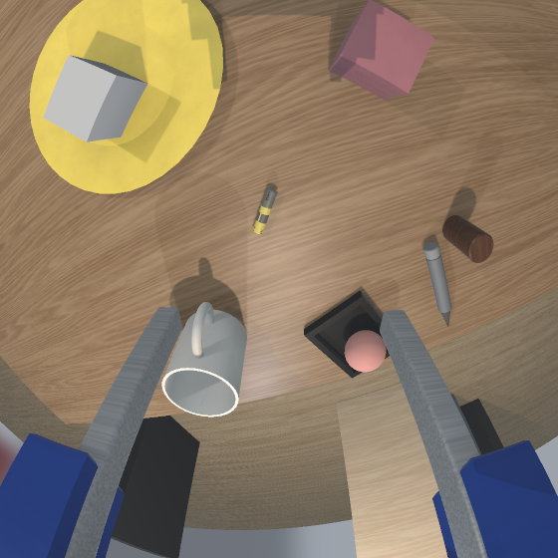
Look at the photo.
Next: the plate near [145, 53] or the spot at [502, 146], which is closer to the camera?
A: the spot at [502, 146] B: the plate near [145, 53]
B
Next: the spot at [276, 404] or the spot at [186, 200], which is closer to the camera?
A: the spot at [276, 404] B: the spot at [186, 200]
B
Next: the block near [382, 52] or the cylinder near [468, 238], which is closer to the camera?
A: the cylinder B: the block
B
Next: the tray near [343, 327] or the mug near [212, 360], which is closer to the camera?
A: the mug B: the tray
A
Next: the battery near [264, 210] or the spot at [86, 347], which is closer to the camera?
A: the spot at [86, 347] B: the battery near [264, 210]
B
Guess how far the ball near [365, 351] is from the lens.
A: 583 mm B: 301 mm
B
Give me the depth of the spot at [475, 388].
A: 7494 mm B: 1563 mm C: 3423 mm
B
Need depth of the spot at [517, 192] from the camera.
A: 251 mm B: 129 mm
A
